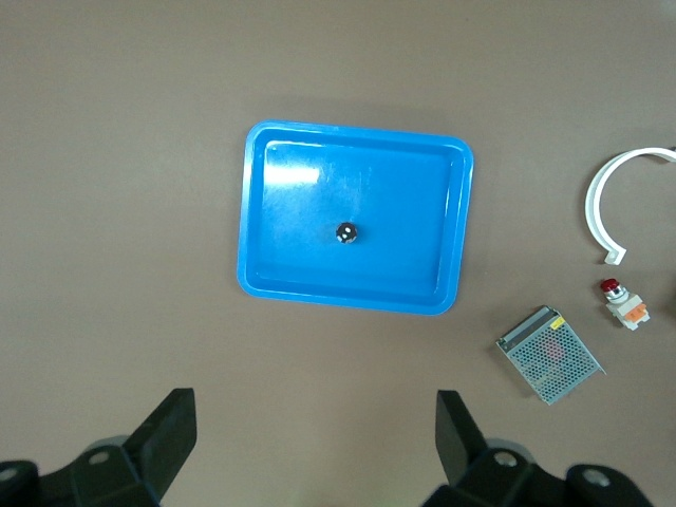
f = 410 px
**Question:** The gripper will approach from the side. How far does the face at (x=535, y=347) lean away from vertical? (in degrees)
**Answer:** 86

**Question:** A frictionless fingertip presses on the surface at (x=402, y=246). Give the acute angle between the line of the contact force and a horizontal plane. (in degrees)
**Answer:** 89

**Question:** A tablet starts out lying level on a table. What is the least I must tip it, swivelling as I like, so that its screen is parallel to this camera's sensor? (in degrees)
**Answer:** 7

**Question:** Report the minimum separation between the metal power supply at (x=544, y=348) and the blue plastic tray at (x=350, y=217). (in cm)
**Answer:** 9.9

